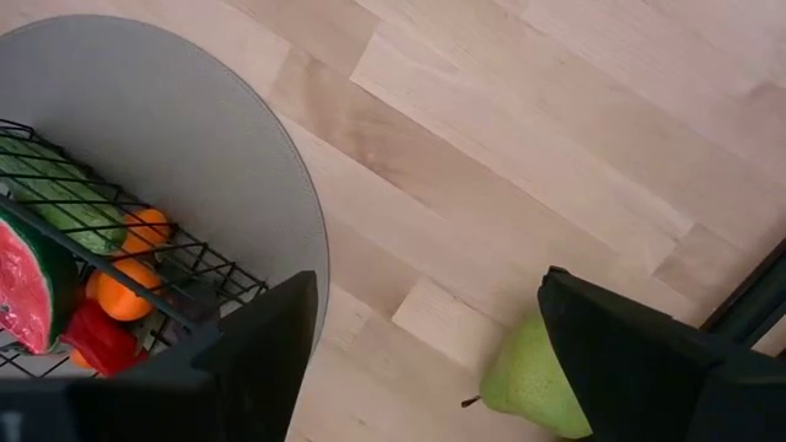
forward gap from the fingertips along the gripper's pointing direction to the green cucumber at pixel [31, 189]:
6.3 in
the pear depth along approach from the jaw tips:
3.9 in
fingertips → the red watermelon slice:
11.7 in
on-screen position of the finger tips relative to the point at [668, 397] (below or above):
above
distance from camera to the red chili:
11.6 in
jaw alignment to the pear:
2.8 in right and 5.2 in down
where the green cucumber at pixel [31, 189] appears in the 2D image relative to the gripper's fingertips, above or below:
above
